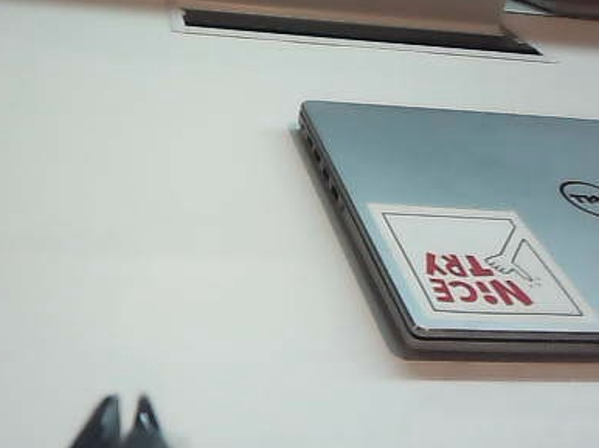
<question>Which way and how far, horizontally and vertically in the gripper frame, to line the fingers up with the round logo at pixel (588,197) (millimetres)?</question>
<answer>Aligning the claw with the round logo at pixel (588,197) in the end effector's frame takes 250 mm to the right and 165 mm down.</answer>
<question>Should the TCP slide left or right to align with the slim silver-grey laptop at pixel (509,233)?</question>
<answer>The lateral correction needed for the slim silver-grey laptop at pixel (509,233) is to the right.</answer>
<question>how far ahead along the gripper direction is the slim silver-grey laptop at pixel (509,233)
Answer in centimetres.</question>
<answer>Only counting the approach direction, the slim silver-grey laptop at pixel (509,233) is forward of the fingertip plane by 25.6 cm.</answer>
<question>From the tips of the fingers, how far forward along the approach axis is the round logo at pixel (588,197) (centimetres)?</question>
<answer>Ignoring sideways offset, the round logo at pixel (588,197) is ahead of the fingertips along the tool axis by 30.6 cm.</answer>
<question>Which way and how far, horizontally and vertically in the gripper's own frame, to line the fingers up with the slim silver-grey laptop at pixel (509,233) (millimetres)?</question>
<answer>The sideways and vertical offset from the gripper's axis to the slim silver-grey laptop at pixel (509,233) is 181 mm to the right and 156 mm down.</answer>
